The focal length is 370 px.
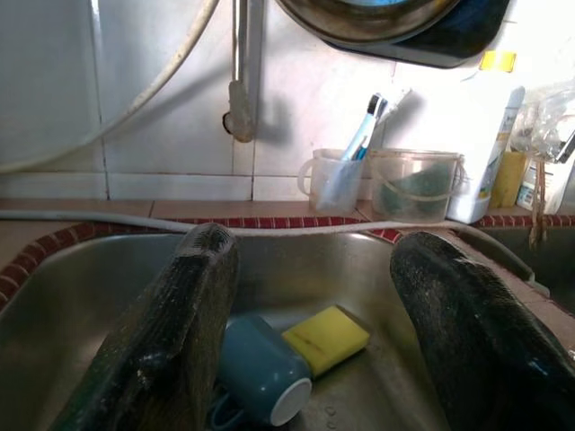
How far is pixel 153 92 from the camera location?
0.404m

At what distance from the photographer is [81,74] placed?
16.06 inches

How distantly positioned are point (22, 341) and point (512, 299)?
1.161ft

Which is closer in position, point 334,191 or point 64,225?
point 64,225

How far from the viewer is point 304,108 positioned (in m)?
0.489

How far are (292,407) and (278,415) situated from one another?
0.051ft

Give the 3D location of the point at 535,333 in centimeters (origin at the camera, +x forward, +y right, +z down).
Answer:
(6.0, 4.1, 2.0)

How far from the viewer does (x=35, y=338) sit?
0.312m

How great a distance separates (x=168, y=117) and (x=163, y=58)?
0.220 feet

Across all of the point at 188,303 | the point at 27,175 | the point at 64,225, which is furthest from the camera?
the point at 27,175

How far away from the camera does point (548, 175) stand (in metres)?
0.573

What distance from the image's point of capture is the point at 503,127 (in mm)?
469

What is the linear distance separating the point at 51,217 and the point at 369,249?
1.224ft

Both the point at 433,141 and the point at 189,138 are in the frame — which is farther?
the point at 433,141

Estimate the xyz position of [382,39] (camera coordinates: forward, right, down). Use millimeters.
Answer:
(434, 111, -212)

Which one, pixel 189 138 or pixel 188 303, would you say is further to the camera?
pixel 189 138

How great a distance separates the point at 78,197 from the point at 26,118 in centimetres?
10.5

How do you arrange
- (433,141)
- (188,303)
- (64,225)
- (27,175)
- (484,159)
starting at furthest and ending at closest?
1. (433,141)
2. (484,159)
3. (27,175)
4. (64,225)
5. (188,303)

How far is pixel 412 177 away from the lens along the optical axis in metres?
0.441

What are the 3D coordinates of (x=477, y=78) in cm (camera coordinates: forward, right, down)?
(47.1, 24.5, -18.0)

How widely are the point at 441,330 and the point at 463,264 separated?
0.015 meters

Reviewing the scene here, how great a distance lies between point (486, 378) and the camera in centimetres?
6.3

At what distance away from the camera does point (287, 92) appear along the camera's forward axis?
47.5 cm
